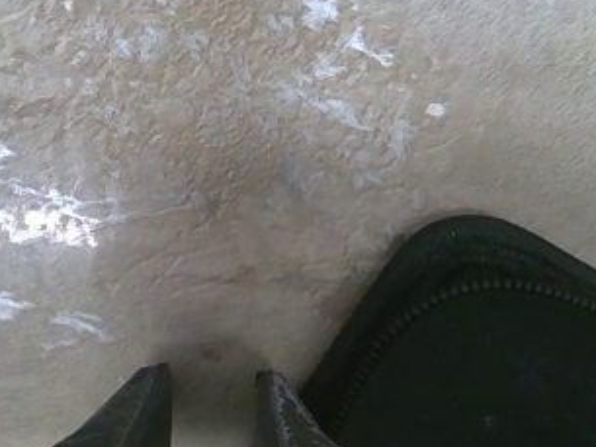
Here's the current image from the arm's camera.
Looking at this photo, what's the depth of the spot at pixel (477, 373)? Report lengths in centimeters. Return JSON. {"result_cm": 14.8}
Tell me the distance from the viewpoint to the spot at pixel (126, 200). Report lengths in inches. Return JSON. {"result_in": 5.3}
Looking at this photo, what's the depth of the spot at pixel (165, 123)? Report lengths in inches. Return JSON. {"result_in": 5.2}
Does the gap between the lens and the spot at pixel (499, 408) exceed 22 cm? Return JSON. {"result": false}
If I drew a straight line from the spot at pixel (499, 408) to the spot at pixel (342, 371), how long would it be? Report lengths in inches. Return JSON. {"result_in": 1.3}
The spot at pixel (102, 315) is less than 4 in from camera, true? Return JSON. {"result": false}
